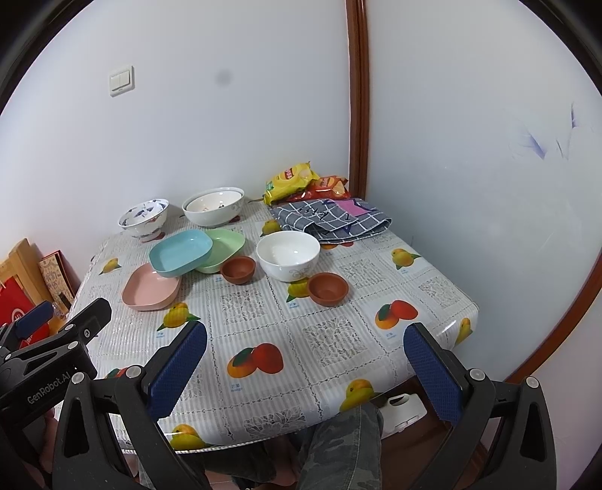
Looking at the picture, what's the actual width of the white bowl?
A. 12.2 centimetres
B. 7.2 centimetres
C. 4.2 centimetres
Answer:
A.
